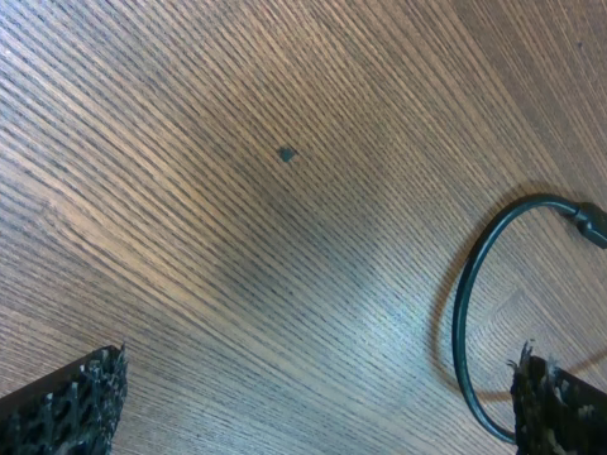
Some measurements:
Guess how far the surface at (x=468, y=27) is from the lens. 5.4 inches
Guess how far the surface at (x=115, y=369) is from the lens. 3.7 inches
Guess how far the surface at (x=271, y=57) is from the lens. 4.8 inches
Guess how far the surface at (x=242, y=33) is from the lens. 4.6 inches
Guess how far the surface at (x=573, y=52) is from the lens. 6.0 inches
